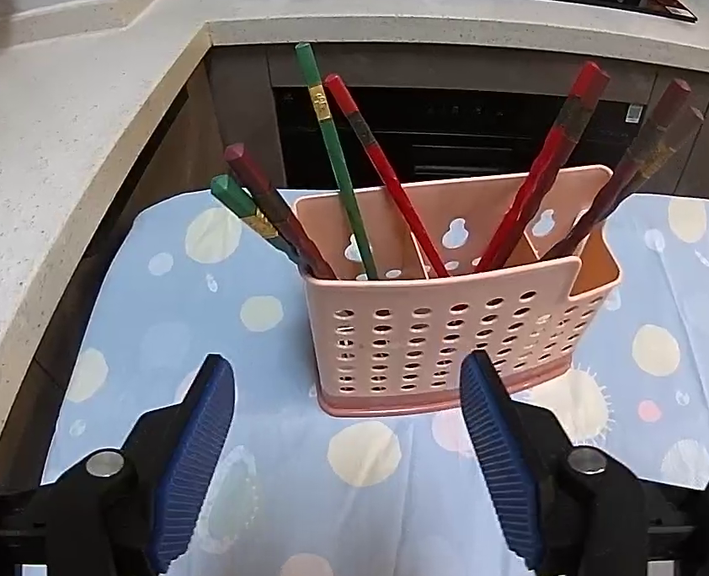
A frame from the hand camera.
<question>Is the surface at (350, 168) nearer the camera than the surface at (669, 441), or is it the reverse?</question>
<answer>The surface at (669, 441)</answer>
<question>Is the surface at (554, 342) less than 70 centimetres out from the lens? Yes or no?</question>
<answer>Yes</answer>
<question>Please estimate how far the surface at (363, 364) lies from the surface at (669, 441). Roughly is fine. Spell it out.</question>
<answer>Twenty-three centimetres</answer>
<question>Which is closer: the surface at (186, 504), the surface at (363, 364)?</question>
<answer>The surface at (186, 504)</answer>
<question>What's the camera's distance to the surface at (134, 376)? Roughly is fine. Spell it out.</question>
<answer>Thirty-six centimetres</answer>
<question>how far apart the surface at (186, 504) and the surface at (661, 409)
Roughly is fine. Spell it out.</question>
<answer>Thirty-six centimetres</answer>
